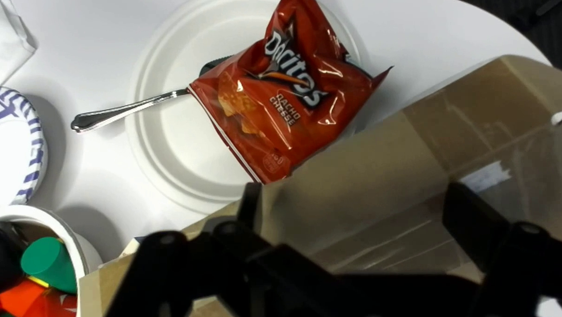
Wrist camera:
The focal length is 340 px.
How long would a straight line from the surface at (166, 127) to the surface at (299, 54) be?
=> 153 millimetres
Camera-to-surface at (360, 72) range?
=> 253 millimetres
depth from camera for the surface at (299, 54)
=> 258 millimetres
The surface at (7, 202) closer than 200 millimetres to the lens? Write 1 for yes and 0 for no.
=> 0
